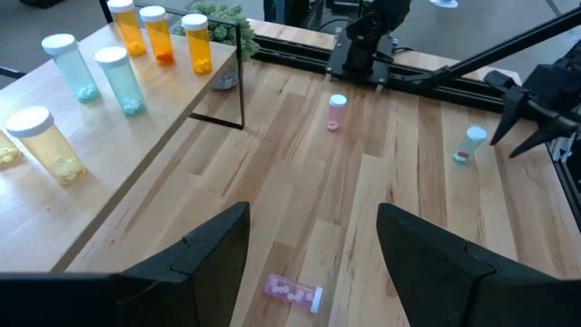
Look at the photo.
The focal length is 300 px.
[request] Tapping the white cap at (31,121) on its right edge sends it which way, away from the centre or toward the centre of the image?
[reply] away from the centre
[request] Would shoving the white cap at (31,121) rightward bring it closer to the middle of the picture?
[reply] yes
